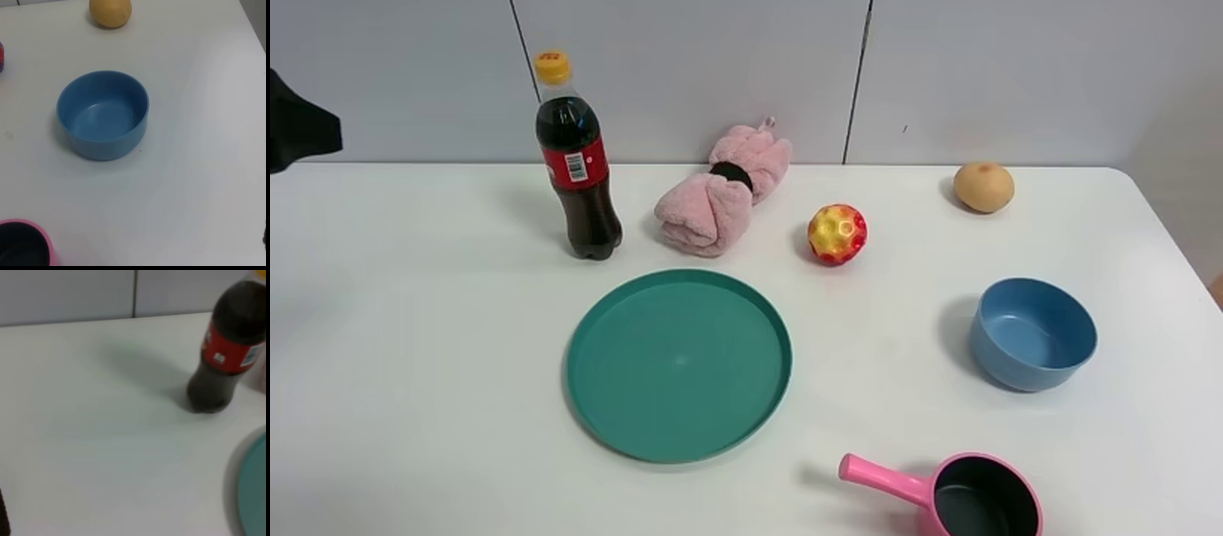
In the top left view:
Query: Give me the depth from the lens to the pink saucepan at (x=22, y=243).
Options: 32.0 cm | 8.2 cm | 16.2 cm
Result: 32.0 cm
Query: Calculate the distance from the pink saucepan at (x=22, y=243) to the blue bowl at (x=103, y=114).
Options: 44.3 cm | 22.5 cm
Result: 22.5 cm
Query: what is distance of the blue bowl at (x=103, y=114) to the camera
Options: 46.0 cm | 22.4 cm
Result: 46.0 cm
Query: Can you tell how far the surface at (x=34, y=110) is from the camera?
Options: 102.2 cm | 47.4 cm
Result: 47.4 cm
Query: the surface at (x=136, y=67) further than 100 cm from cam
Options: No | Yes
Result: No
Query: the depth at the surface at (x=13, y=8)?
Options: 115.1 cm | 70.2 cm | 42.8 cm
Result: 70.2 cm
